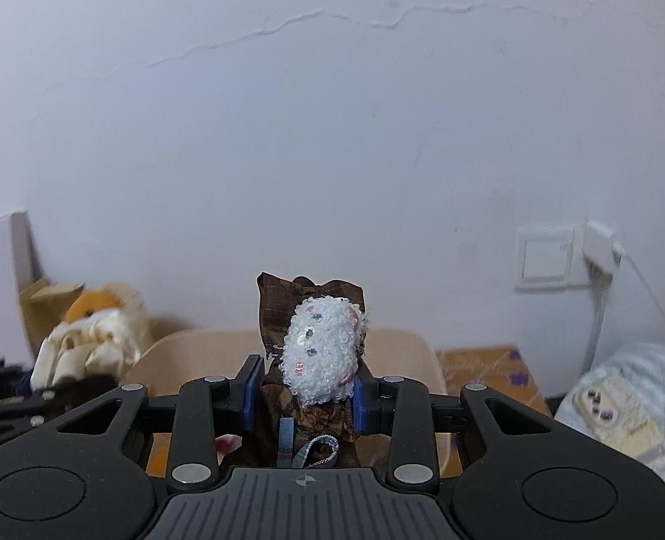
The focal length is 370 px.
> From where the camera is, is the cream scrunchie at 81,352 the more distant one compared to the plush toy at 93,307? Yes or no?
no
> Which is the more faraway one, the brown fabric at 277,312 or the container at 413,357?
the container
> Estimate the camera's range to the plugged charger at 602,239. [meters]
approx. 0.399 m
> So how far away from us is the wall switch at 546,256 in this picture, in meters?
approx. 0.461 m
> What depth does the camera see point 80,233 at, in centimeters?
approx. 51.3 cm
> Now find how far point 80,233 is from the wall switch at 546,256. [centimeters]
approx. 70.6 cm
